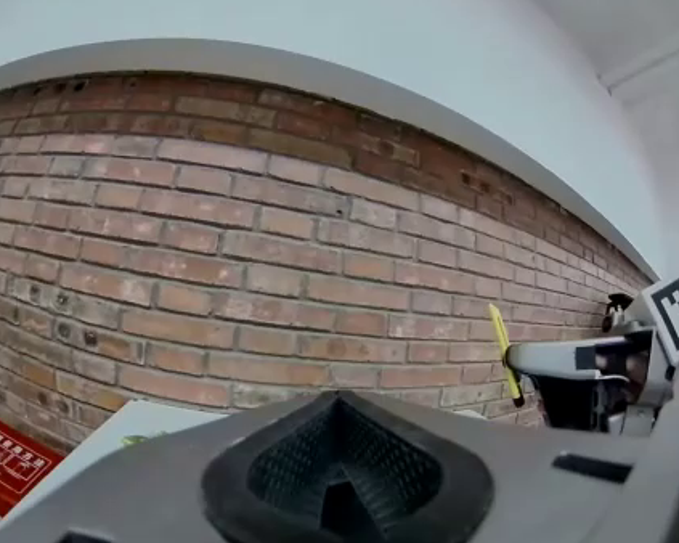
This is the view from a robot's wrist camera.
From this vantage point, how far off is point (x=315, y=283)? (in m) 0.477 meters
How distant is point (x=170, y=299) from point (x=516, y=307)? (in m) 0.884 meters
Find the distance between point (x=196, y=307) and the camera. (in m) 0.411 meters
Report the depth value at point (x=170, y=299). (in m) 0.398 meters
Does the camera see point (x=516, y=307) from a shorter distance than point (x=305, y=405)? Reply YES or NO. NO
For this image, determine the depth of point (x=422, y=243). (in m) 0.552 meters
Point (x=109, y=328) — depth? (in m) 0.357 meters
I need the actual distance from point (x=305, y=405) to point (x=422, y=243), not the on-screen one. (in m) 0.519 meters
